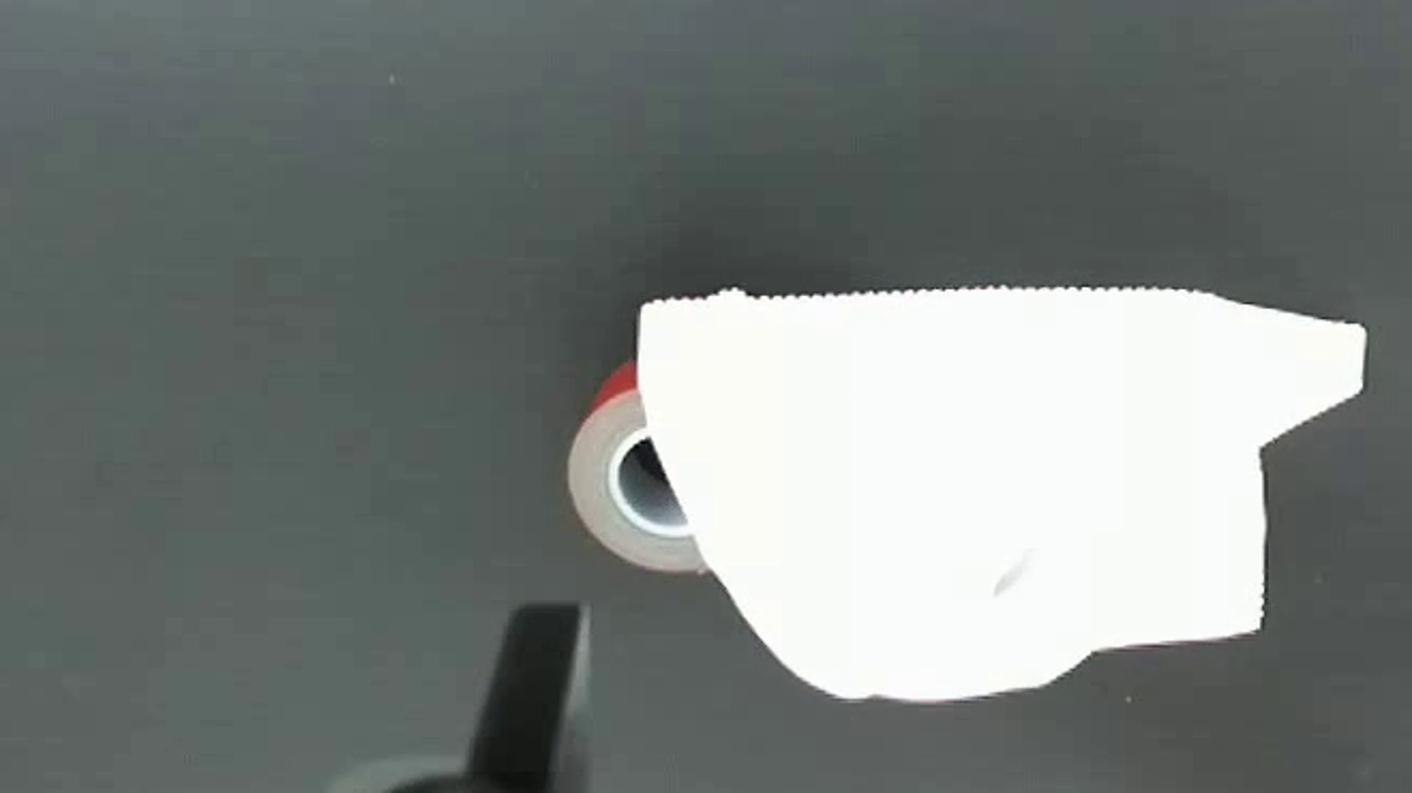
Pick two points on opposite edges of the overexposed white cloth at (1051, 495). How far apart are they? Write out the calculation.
Real size ≈ 14.9 cm
Edge pixels: (676, 495), (1260, 495)
Size in the image = 1260 - 676 = 584 px
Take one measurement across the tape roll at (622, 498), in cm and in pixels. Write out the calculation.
Real size ≈ 4.6 cm
Edge pixels: (593, 405), (650, 569)
Size in the image = √((650 - 593)² + (569 - 405)²) = 174 px
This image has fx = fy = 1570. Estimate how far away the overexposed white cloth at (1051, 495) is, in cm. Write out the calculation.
Depth = focal length · real size / size in the image = 1570 · 14.9 / 584 = 40.1 cm
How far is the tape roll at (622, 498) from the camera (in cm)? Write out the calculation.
Depth = focal length · real size / size in the image = 1570 · 4.6 / 174 = 41.5 cm
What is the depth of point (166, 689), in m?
0.469
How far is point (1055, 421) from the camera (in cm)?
39.9
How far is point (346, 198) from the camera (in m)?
0.395
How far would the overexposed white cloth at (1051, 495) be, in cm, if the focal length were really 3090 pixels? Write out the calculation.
Depth = focal length · real size / size in the image = 3090 · 14.9 / 584 = 78.8 cm
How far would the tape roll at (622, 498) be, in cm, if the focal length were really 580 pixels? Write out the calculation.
Depth = focal length · real size / size in the image = 580 · 4.6 / 174 = 15.3 cm
